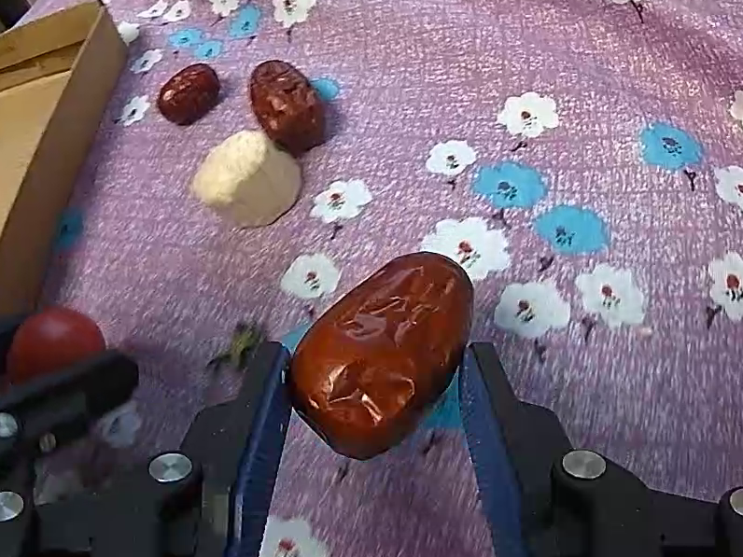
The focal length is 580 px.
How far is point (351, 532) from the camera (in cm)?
13.2
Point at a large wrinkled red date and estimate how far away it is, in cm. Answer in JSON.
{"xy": [380, 356], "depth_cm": 10.8}
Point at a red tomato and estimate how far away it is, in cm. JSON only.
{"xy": [53, 340], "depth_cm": 14.0}
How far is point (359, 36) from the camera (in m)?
0.247
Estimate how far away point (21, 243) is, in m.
0.202
